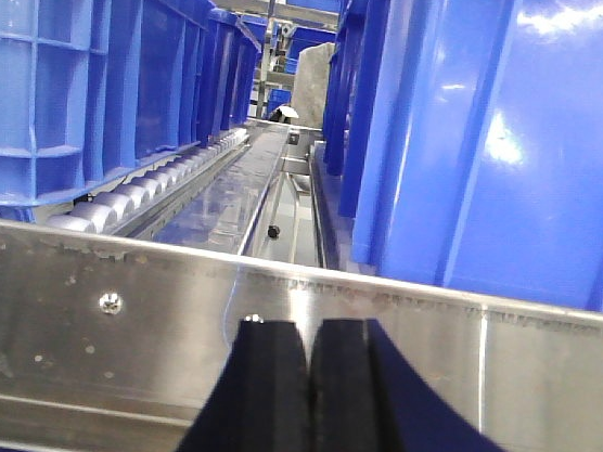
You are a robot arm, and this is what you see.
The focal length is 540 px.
Looking through the camera, pixel x=534, y=450 is about 23.4 cm away.
Straight-line distance, the roller track seen at x=143, y=201 to pixel x=423, y=74: 26.5 cm.
Measured from the camera, the roller track seen at x=143, y=201 is 41.8 cm away.
The photo places pixel x=438, y=66 at a depth of 22.1 cm.
Pixel x=534, y=450 and pixel x=438, y=66 are 16.9 cm apart.
Between pixel x=328, y=398 and pixel x=56, y=310, the one that comes first in depth is pixel x=328, y=398.
In the comparison between pixel x=423, y=74 and pixel x=476, y=448, the closer to the camera is pixel x=476, y=448.
Relative to the camera, pixel x=215, y=394 sits at a depth of 9.0 cm.
